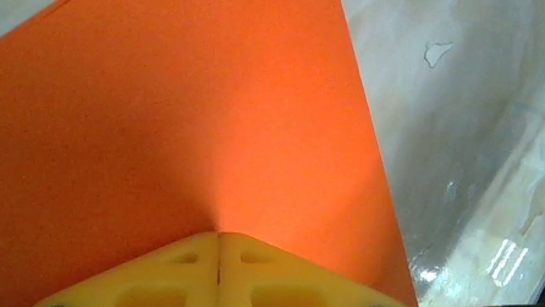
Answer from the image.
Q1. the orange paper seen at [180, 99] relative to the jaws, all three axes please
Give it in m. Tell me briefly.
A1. 0.006 m left, 0.034 m up and 0.001 m forward.

